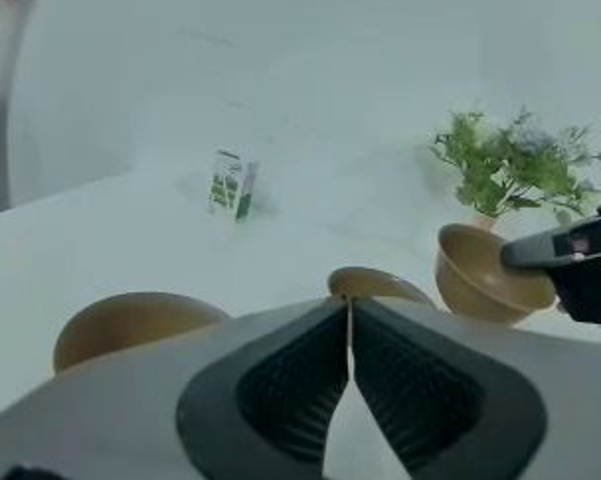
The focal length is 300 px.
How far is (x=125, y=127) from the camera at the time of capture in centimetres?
56.0

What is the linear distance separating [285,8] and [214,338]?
0.59m

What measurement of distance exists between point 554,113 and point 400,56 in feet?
1.39

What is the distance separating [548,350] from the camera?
65 mm

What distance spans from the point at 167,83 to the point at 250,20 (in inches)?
8.25

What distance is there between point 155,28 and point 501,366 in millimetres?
701

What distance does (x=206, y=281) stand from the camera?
1.148 ft

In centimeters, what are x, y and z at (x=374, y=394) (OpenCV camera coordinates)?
(2.5, 5.7, 10.7)

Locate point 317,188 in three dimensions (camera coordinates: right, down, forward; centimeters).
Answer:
(3.3, -10.1, 59.5)

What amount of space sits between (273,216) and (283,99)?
22.9 cm

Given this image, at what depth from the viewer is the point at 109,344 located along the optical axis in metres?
0.19

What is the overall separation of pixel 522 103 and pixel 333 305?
2.305ft

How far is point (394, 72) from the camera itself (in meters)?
0.50

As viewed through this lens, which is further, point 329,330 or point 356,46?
point 356,46

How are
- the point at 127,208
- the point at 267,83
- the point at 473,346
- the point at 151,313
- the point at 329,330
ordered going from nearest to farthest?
the point at 473,346 → the point at 329,330 → the point at 151,313 → the point at 127,208 → the point at 267,83

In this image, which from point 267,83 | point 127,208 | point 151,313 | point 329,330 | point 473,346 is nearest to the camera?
point 473,346

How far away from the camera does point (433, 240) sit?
634 millimetres

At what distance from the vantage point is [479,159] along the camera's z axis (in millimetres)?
433

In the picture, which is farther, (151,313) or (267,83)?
(267,83)

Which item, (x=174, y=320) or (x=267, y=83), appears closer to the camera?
(x=174, y=320)

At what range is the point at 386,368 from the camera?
0.10 metres

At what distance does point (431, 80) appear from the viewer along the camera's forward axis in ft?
1.65

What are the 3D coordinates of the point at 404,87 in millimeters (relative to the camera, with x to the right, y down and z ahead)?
(204, -295, 511)
